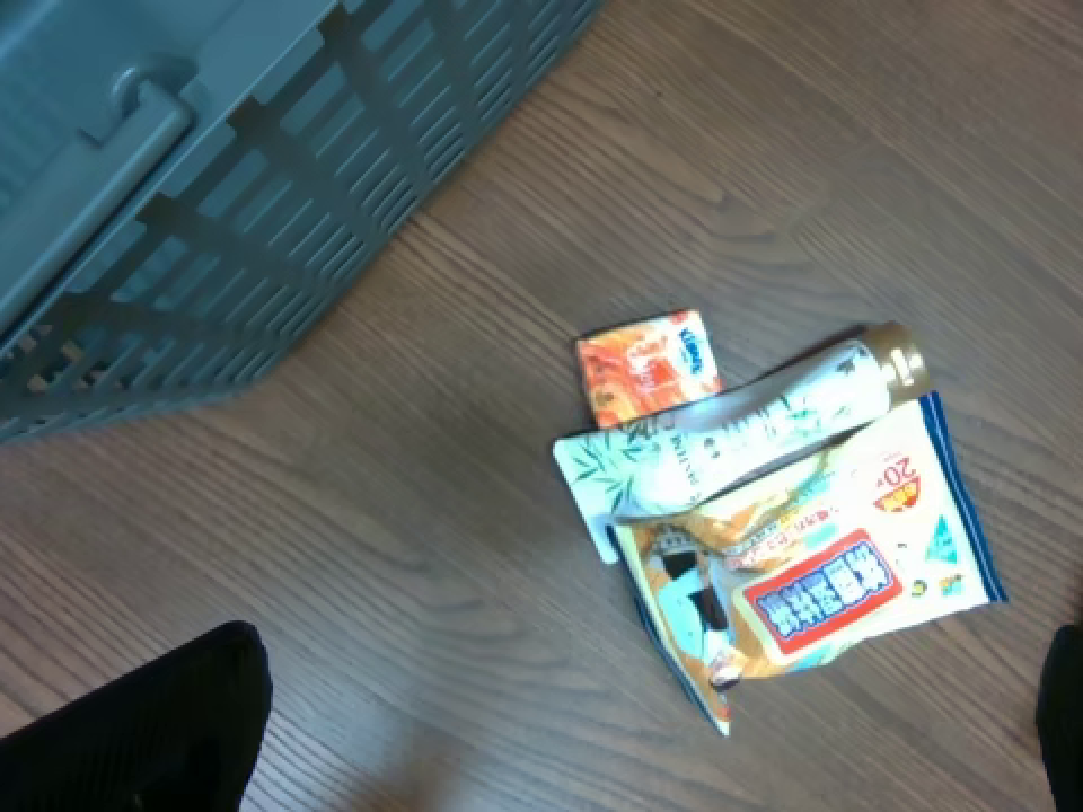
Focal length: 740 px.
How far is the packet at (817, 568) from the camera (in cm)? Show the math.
Physical size ≈ 20.3 cm
Opposite edges: (653, 638), (971, 503)
Size in the image = √((971 − 653)² + (638 − 503)²) = 345 px
Distance = focal length × physical size ÷ size in the image = 740 × 20.3 ÷ 345 = 43.5 cm
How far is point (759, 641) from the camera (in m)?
0.384
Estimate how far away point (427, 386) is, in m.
0.433
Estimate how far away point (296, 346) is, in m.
0.427
